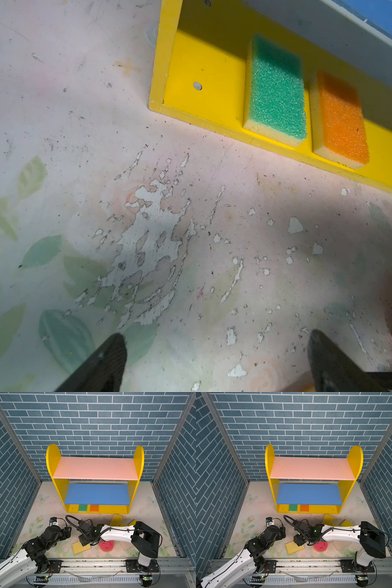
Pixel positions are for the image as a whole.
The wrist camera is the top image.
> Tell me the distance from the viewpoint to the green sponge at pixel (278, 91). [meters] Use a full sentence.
The distance between the lens and the green sponge at pixel (278, 91) is 0.243 meters.
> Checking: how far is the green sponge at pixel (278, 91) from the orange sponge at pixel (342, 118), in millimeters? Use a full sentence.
The estimated distance from the orange sponge at pixel (342, 118) to the green sponge at pixel (278, 91) is 97 millimeters.
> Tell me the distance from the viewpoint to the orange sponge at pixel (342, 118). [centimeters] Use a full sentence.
Along the camera's viewing axis, the orange sponge at pixel (342, 118) is 27.5 centimeters out.
